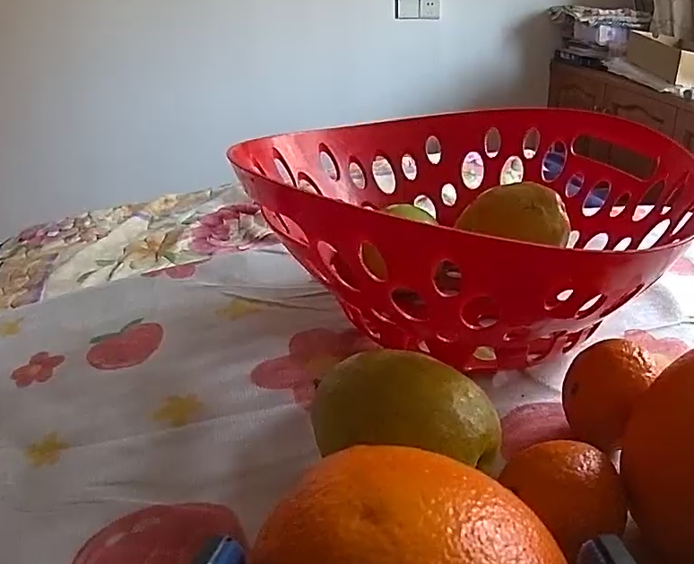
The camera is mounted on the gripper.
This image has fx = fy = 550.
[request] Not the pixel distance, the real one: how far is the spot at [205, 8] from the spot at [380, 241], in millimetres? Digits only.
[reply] 1964
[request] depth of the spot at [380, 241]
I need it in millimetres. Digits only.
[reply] 185
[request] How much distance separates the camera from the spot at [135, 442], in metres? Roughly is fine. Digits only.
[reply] 0.23
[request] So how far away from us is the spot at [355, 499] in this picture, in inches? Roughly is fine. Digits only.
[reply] 4
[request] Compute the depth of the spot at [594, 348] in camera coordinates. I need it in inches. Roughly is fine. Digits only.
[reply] 8
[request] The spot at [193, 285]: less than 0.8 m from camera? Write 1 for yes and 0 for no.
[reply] 1
